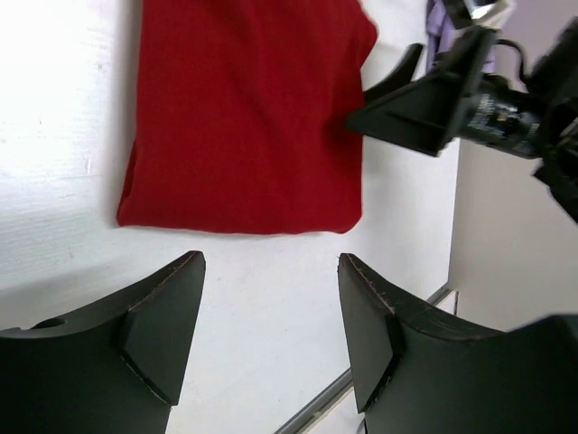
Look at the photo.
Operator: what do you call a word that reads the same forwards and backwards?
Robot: it's called a palindrome.
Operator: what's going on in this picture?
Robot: a piece of fabric lies on a white surface, with black gripper fingers in the foreground and another black robotic arm reaching in from the right.
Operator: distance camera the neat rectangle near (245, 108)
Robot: Around 0.264m
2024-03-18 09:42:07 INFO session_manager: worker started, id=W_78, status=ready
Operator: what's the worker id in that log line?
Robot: the worker id is W_78.
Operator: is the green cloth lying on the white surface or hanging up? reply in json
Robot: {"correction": "the cloth is dark red, not green", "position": "lying on the white surface"}
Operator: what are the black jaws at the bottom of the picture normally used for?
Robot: gripping and picking things up
